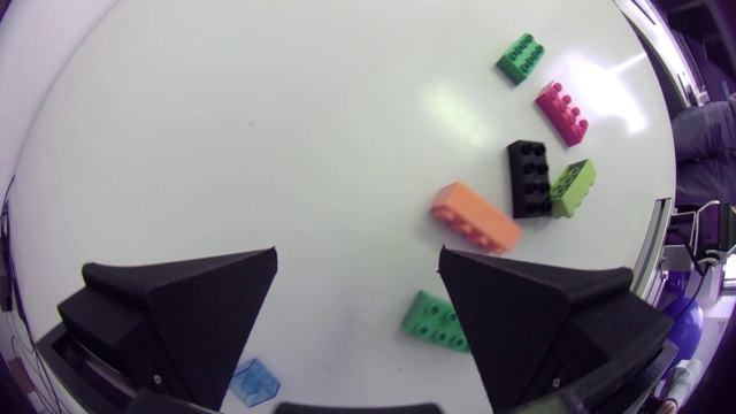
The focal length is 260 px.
Question: distance from camera to the spot at (158, 99)?
Answer: 19.5 cm

Question: Tell me the distance from the viewpoint to the spot at (521, 303).
Answer: 5.1 cm

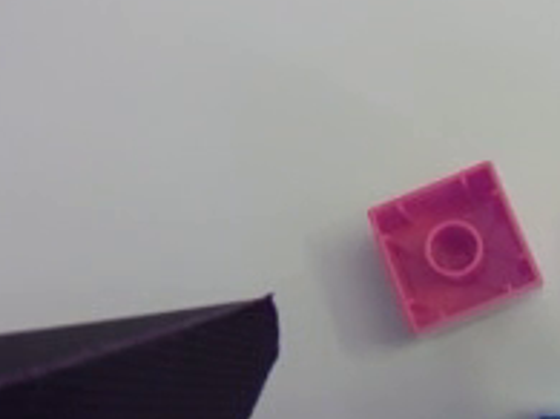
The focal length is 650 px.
Question: distance from camera to the spot at (297, 210)?
Answer: 18.2 cm

Question: Tell me the distance from the viewpoint to the spot at (124, 351).
Answer: 7.5 cm

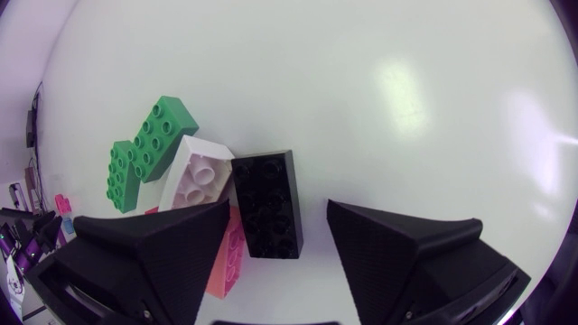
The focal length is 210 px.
Question: distance from camera to the spot at (397, 194)?
Answer: 10.9 cm

Question: Tell me the distance from the viewpoint to the spot at (209, 145).
Answer: 11.7 cm

